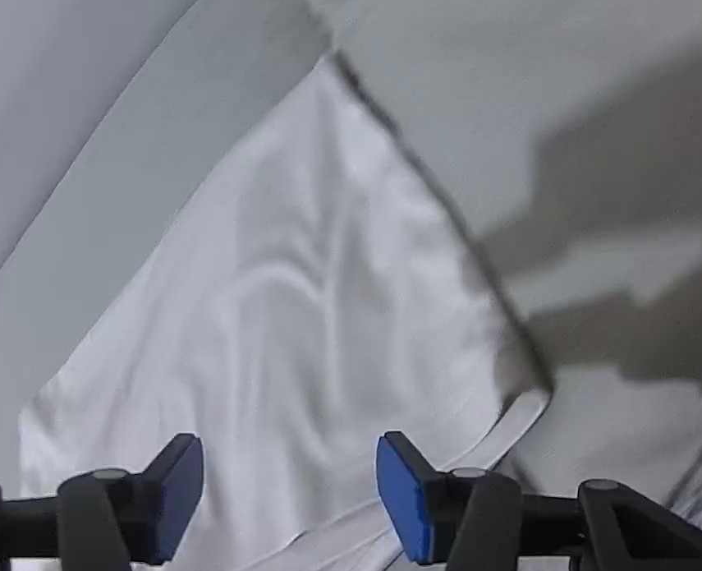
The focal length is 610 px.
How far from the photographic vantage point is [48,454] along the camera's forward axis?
48.1 centimetres

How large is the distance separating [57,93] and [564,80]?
0.60 metres

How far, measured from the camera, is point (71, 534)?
6.9 cm

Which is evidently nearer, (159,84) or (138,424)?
(138,424)

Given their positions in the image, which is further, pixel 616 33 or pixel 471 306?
pixel 471 306

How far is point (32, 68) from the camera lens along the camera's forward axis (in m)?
0.59

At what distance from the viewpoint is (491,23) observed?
0.780ft

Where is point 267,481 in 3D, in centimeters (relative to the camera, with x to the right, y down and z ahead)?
(-4.2, 10.1, 30.0)

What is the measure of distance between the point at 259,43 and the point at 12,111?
0.38 m

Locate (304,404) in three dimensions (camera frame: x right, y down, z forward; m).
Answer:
(-0.023, 0.059, 0.298)

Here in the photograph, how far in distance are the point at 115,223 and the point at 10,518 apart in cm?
48.5

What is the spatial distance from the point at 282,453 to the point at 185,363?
0.381 feet

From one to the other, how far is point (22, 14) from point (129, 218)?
0.29 m

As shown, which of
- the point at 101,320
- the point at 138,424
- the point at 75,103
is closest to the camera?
the point at 138,424

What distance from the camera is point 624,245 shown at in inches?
7.43

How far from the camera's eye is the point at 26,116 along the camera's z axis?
2.076 feet

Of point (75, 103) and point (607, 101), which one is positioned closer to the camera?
point (607, 101)

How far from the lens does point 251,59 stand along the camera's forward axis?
0.45 metres

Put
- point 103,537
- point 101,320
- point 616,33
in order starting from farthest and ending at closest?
point 101,320, point 616,33, point 103,537

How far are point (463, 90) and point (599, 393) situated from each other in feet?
0.45

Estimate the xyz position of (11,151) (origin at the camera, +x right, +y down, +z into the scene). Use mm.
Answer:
(-420, -172, 665)

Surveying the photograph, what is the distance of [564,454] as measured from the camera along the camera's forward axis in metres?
0.20

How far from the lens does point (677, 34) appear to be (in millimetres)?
170
